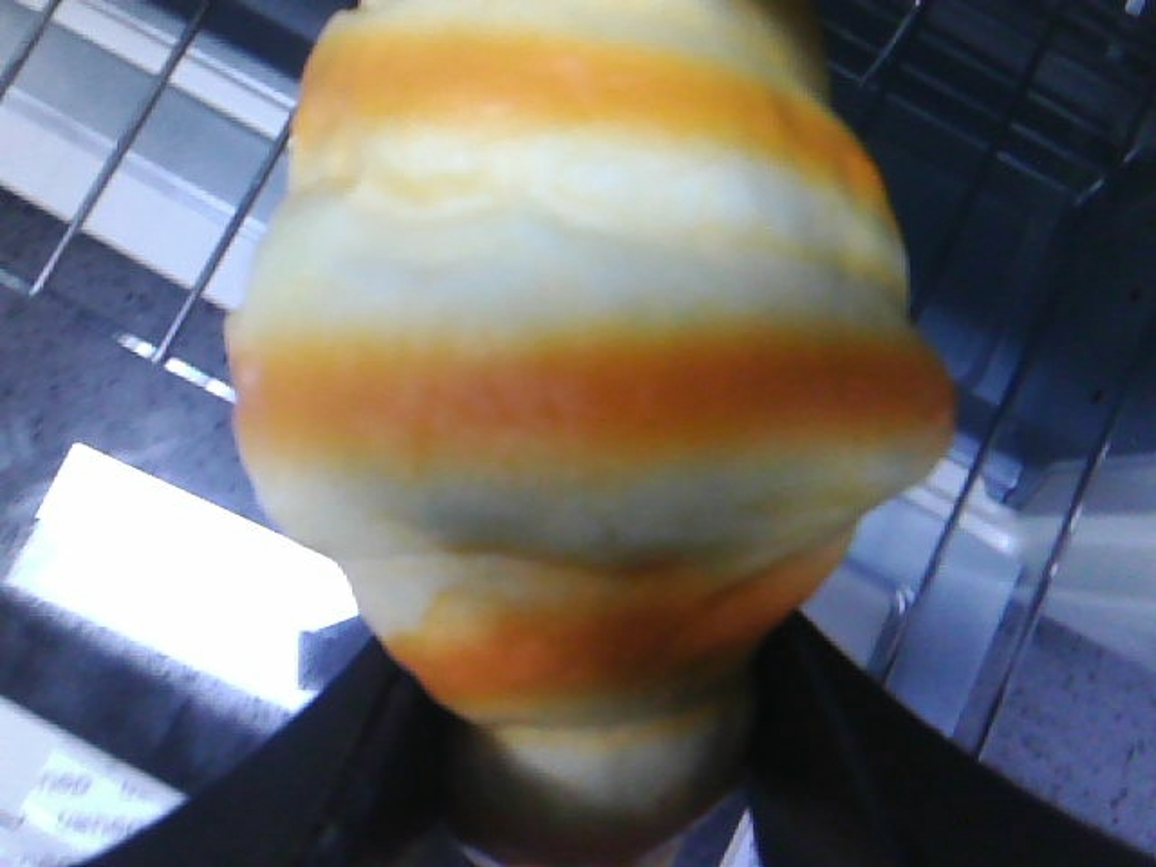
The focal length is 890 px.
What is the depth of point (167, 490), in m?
0.22
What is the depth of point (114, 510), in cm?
21.7
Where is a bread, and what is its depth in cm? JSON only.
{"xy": [584, 371], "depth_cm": 7.0}
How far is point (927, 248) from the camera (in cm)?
21.8
